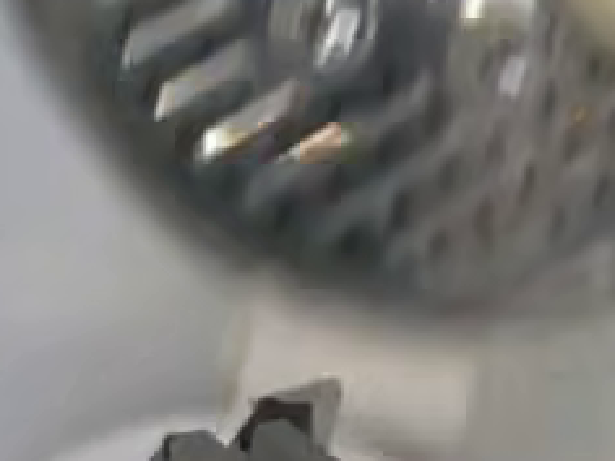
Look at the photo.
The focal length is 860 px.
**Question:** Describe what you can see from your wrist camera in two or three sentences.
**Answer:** The view is blurry and close up, with a dark, shiny, rounded object with a pattern of ridges or holes filling the top. Below it is a pale, beige-white patch against a light grey background. Dark, angular parts that look like the tip of the gripper poke in at the bottom edge.

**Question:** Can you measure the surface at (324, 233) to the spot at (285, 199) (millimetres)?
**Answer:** Looks like 20 mm.

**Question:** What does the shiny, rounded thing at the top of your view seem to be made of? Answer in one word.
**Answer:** Metal

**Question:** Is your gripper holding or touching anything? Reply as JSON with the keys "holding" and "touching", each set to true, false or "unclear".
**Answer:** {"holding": "unclear", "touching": "unclear"}

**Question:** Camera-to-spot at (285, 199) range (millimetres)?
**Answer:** I'd say 346 mm.

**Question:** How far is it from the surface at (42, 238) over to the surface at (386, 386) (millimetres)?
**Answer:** Close to 252 mm.

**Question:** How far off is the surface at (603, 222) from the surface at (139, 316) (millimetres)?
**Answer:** They're about 252 mm apart.

